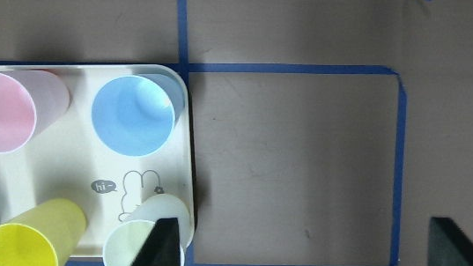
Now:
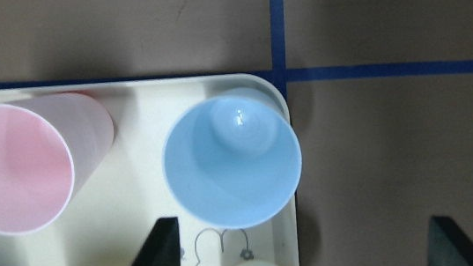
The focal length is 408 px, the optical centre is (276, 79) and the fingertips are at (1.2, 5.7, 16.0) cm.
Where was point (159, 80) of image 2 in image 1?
[101, 65]
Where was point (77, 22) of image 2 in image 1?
[47, 22]
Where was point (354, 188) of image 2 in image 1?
[235, 150]
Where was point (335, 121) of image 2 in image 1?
[221, 101]
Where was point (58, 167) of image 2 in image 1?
[27, 118]
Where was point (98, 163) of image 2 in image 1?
[56, 119]
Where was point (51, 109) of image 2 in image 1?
[23, 78]
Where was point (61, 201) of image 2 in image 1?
[25, 138]
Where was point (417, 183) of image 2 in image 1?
[282, 149]
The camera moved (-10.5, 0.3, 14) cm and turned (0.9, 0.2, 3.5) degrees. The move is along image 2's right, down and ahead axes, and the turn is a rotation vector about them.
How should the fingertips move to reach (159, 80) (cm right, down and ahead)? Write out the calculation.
Same point in image 1: (101, 65)
Lens distortion: small
Corrected for the turn = (101, 65) rotated by (-0.9, -0.2, -3.5) degrees = (99, 82)
Parallax in x = 99 - 159 = -60 px
Pixels from centre = 99 - 276 = -177 px
Depth = (focal length * move right - pixels from centre * move ahead) / parallax = (408 * (-10.5) - (-177) * 14) / (-60) = (-4284 - (-2478)) / (-60) = -1806 / (-60) = 30.1 cm
Right of the camera = (x - centre x) * depth / focal length = (159 - 276) * 30.1 / 408 = -8.6 cm
Down from the camera = (y - centre y) * depth / focal length = (80 - 79) * 30.1 / 408 = 0.1 cm
Offset = (right, down, depth) - fingertips = (-8.6, 0.1, 30.1) - (1.2, 5.7, 16.0) = (-9.8, -5.6, 14.1) cm
Between the fingers? no
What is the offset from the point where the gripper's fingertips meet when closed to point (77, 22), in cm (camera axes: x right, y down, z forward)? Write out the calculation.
Same point in image 1: (47, 22)
Lens distortion: small
Corrected for the turn = (47, 22) rotated by (-0.9, -0.2, -3.5) degrees = (43, 43)
Parallax in x = 43 - 77 = -34 px
Pixels from centre = 43 - 276 = -233 px
Depth = (focal length * move right - pixels from centre * move ahead) / parallax = (408 * (-10.5) - (-233) * 14) / (-34) = (-4284 - (-3262)) / (-34) = -1022 / (-34) = 30.1 cm
Right of the camera = (x - centre x) * depth / focal length = (77 - 276) * 30.1 / 408 = -14.7 cm
Down from the camera = (y - centre y) * depth / focal length = (22 - 79) * 30.1 / 408 = -4.2 cm
Offset = (right, down, depth) - fingertips = (-14.7, -4.2, 30.1) - (1.2, 5.7, 16.0) = (-15.9, -9.9, 14.1) cm
Between the fingers? no
